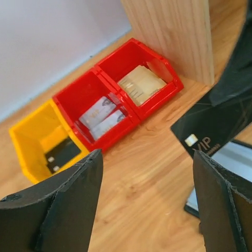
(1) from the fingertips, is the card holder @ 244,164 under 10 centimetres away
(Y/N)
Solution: N
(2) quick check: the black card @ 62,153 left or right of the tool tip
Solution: Left, judging by the image.
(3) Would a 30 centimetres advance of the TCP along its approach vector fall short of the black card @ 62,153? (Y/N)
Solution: N
